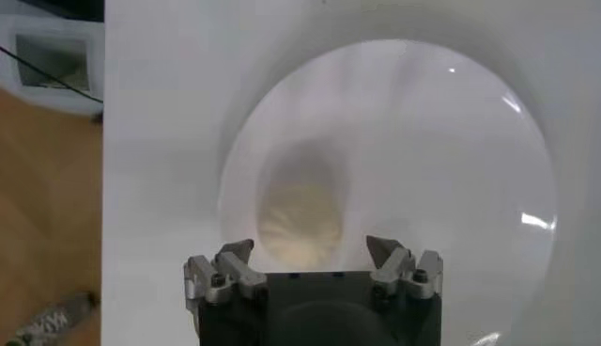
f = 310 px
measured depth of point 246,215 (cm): 28.6
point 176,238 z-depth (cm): 30.3
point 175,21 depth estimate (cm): 28.8
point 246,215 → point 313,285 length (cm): 14.1
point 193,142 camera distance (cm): 29.7
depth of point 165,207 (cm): 30.0
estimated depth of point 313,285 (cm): 15.9
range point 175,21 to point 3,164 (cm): 113.9
